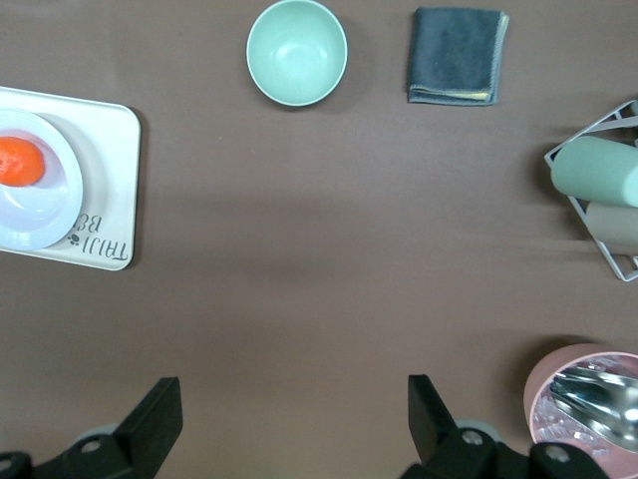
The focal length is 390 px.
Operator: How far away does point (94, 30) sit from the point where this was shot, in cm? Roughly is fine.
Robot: 58 centimeters
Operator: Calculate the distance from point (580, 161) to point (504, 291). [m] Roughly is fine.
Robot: 0.22 meters
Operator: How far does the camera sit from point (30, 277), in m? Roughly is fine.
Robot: 0.66 meters
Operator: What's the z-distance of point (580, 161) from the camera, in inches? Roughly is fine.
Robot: 18 inches
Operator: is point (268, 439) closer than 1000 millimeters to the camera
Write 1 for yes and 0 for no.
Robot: 1
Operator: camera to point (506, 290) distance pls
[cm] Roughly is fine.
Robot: 59 centimeters
